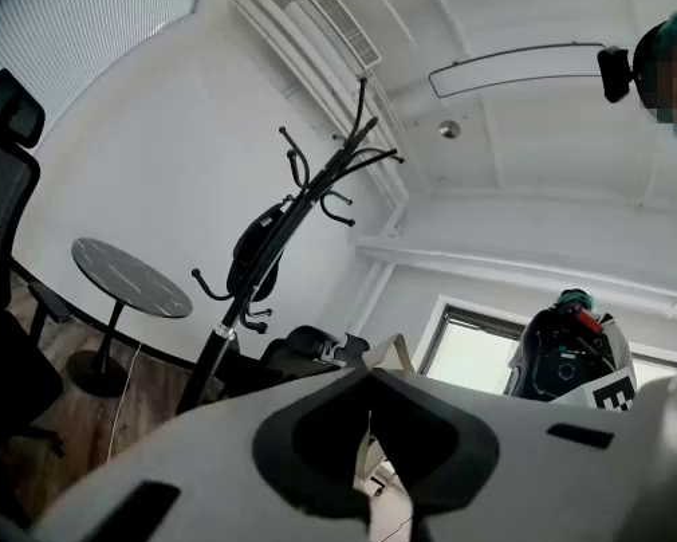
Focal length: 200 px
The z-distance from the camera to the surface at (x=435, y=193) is 2.44 m.
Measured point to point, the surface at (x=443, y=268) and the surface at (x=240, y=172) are 2.04 m apart.
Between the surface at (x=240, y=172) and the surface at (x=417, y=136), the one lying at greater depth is the surface at (x=417, y=136).
